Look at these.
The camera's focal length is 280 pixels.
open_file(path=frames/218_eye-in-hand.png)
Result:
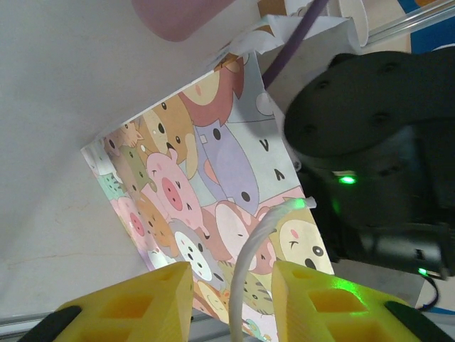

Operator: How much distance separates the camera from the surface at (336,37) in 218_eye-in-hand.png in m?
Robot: 0.177 m
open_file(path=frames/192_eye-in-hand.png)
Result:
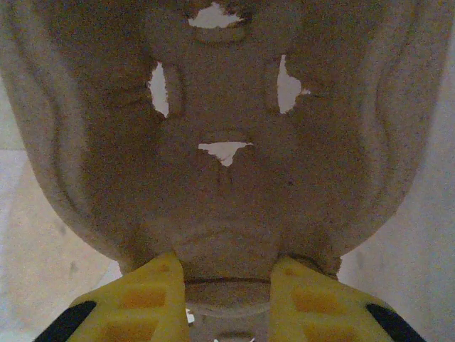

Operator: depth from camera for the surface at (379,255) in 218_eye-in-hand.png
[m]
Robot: 0.145 m
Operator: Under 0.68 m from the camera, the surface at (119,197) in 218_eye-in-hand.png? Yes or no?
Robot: Yes
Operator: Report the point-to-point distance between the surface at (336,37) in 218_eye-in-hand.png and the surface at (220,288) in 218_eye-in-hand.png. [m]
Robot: 0.196 m
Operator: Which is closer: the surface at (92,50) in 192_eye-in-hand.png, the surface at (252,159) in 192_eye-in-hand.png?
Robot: The surface at (92,50) in 192_eye-in-hand.png
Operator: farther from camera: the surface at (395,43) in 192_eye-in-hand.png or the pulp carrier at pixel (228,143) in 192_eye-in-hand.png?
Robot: The pulp carrier at pixel (228,143) in 192_eye-in-hand.png
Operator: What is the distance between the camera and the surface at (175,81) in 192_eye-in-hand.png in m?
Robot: 0.092 m
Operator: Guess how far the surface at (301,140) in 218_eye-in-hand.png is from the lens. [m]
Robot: 0.109 m
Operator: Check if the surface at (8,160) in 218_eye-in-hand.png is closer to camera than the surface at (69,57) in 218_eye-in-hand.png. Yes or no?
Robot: Yes
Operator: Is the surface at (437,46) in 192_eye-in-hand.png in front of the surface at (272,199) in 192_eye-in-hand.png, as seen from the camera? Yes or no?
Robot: Yes
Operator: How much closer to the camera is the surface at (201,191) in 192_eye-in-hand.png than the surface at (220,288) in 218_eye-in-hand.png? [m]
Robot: 0.127 m
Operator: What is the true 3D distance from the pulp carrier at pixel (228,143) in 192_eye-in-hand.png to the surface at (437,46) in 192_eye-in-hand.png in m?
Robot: 0.063 m
